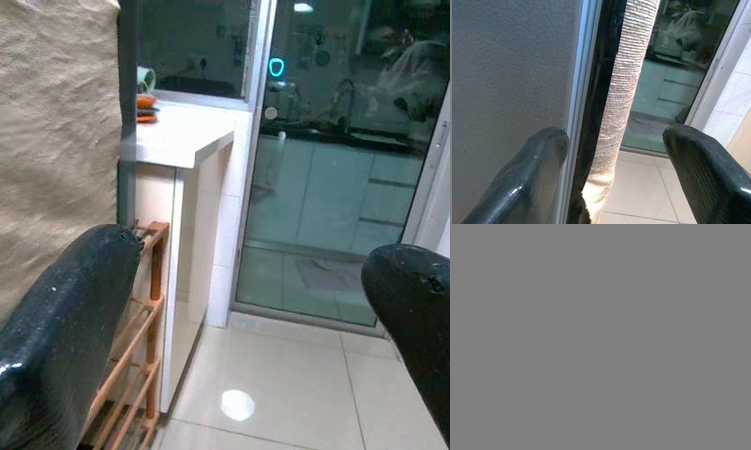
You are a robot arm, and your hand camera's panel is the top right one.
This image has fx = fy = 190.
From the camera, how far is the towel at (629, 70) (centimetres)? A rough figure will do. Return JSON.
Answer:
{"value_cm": 10}
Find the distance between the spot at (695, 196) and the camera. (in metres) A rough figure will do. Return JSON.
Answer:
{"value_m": 0.07}
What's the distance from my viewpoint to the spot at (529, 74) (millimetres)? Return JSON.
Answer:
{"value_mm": 110}
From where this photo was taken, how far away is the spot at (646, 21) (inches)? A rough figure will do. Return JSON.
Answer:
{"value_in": 4}
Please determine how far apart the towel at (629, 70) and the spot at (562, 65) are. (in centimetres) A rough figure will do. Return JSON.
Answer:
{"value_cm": 4}
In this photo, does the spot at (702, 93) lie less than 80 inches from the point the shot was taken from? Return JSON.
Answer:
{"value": true}
